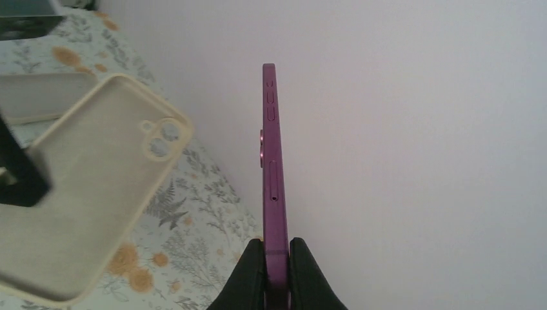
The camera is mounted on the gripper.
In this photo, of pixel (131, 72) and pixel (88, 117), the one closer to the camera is pixel (88, 117).
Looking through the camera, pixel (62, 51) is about 18.9 inches away.
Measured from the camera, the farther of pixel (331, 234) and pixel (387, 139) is pixel (331, 234).
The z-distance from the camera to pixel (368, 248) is 19.3 inches.
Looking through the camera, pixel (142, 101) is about 8.7 inches away.
